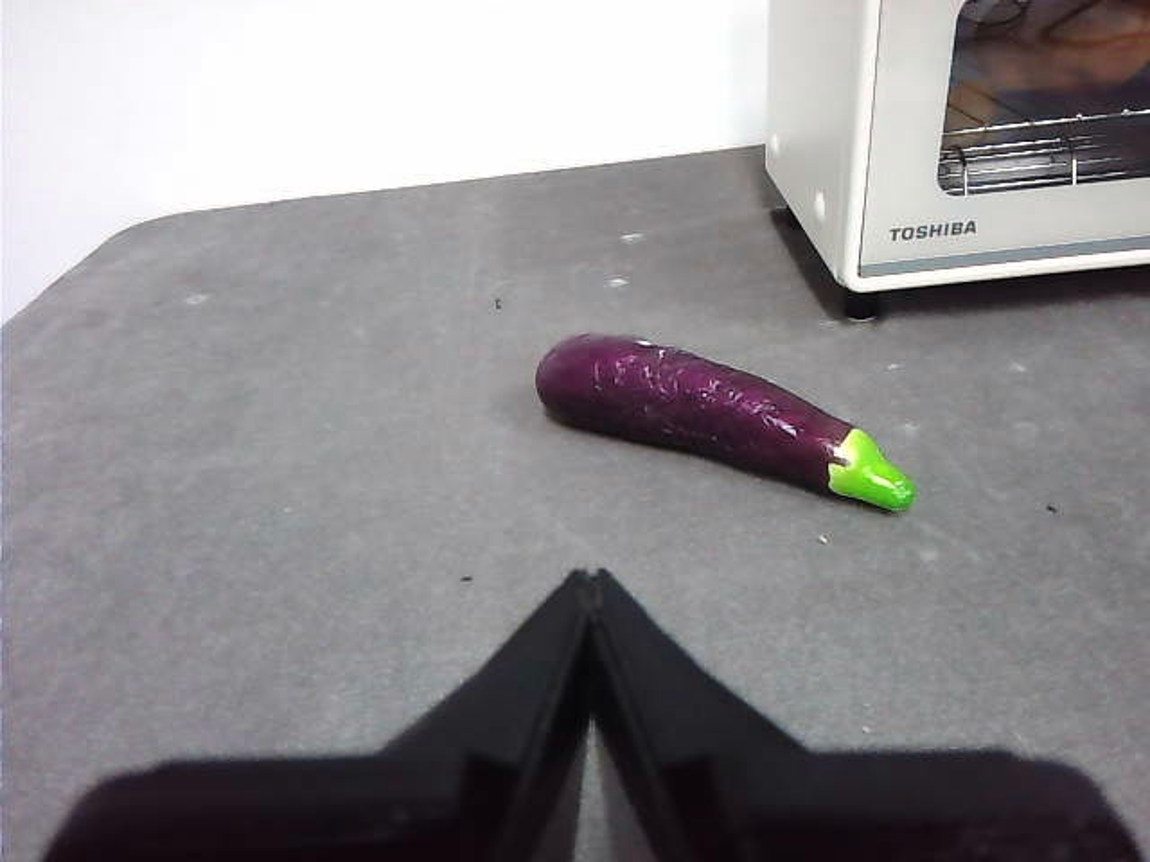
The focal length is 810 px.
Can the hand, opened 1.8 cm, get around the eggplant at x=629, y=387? nope
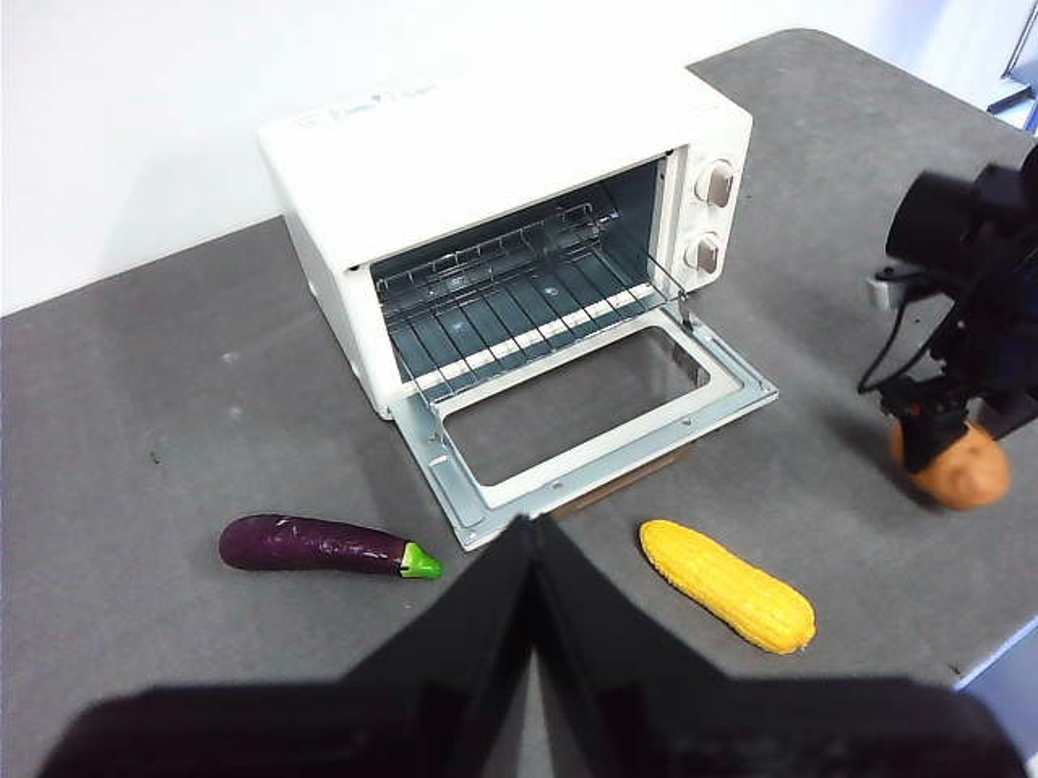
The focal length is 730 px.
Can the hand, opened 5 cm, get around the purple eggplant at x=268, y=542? yep
